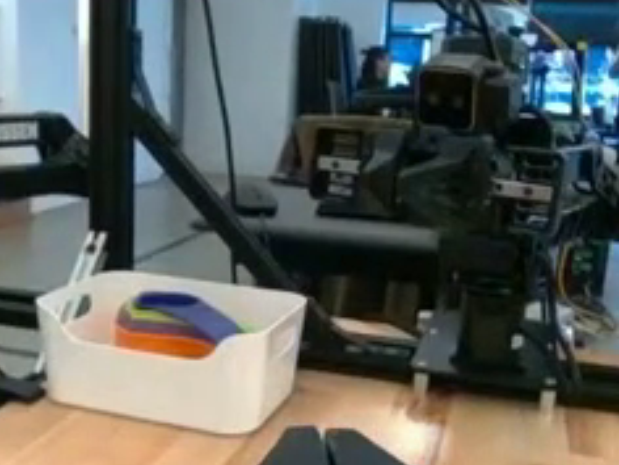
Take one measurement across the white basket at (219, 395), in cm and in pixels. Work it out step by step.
Actual size ≈ 20.0 cm
Edges: (44, 333), (295, 369)
Apparent size = √((295 - 44)² + (369 - 333)²) = 254 px
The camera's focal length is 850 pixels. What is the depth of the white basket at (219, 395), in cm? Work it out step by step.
Depth = focal length × actual size / apparent size = 850 × 20.0 / 254 = 66.9 cm
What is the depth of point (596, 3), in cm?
501.6
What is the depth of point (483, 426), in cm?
67.1
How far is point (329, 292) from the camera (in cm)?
114.0
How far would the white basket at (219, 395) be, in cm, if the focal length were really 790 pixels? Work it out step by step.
Depth = focal length × actual size / apparent size = 790 × 20.0 / 254 = 62.2 cm
